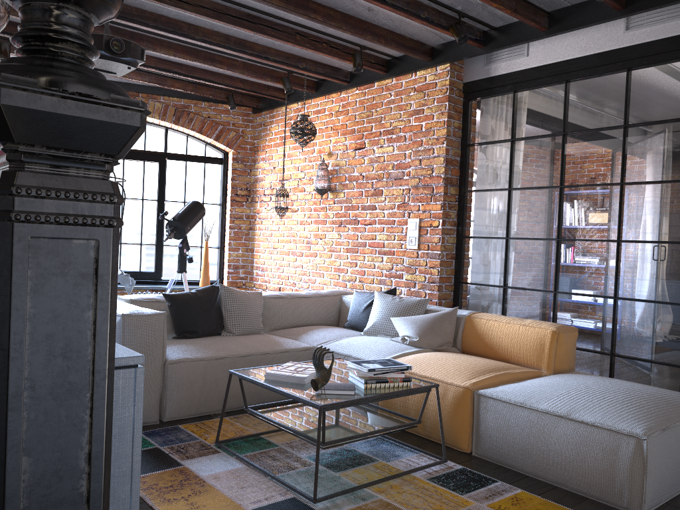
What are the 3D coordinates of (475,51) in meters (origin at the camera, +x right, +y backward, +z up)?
(1.03, -4.46, 1.57)

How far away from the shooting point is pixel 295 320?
4.80m

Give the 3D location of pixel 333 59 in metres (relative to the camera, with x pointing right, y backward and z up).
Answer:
(-0.06, -5.25, 1.78)

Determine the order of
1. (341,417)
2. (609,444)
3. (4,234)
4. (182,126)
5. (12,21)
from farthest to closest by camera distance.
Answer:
(182,126) → (12,21) → (341,417) → (609,444) → (4,234)

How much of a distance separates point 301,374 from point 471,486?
0.94 meters

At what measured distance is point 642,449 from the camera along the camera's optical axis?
8.09 ft

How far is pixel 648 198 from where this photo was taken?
373cm

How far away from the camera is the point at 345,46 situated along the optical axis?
16.0 ft

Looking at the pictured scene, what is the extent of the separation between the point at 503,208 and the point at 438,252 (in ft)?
2.01

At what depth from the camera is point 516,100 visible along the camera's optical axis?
4467mm

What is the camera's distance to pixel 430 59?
4.78 m

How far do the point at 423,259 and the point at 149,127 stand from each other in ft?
135

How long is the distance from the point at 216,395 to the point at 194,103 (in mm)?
4136

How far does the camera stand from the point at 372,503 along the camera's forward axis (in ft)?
8.09

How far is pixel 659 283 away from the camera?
366 cm

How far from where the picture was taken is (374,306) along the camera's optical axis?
4.52 meters

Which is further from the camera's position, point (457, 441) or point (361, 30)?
point (361, 30)

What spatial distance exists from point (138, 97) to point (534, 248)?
14.9ft

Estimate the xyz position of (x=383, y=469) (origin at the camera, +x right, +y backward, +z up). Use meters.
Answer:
(0.21, -2.84, -1.02)

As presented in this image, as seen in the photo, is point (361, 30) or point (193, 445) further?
point (361, 30)

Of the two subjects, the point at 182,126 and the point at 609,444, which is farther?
the point at 182,126

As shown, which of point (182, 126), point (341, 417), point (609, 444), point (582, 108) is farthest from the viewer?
point (182, 126)

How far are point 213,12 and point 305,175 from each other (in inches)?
90.5
